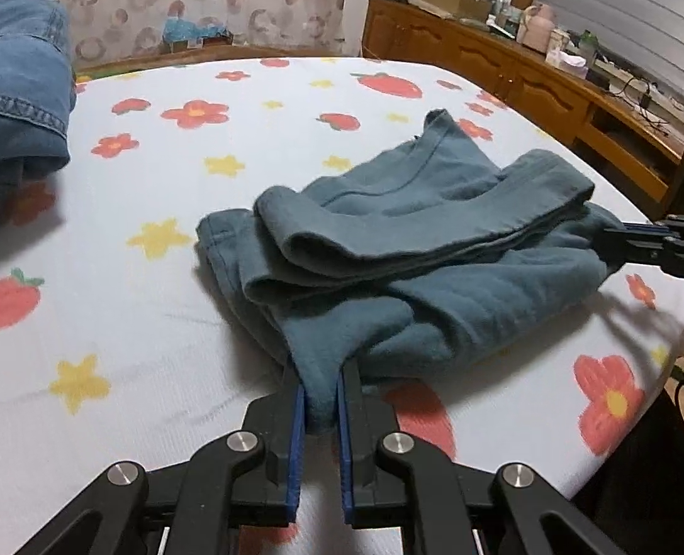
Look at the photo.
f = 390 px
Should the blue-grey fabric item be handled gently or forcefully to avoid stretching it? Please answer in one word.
Gently
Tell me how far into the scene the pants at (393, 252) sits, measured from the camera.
approximately 13 centimeters
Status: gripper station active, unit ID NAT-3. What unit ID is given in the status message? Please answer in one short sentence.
The unit ID is NAT-3.
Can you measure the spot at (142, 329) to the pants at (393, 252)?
approximately 10 centimeters
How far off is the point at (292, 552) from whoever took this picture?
approximately 9 centimeters
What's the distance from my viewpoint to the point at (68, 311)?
approximately 13 centimeters
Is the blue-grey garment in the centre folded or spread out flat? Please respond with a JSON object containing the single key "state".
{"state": "folded"}
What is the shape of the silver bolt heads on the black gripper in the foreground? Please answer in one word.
Round
